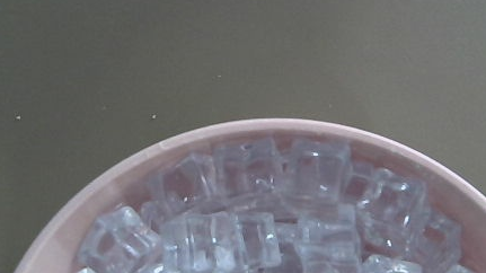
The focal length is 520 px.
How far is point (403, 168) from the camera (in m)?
0.183
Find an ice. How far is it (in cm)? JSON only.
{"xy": [118, 246], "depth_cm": 20.2}
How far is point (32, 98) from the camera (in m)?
0.272
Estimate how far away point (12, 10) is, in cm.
27.1
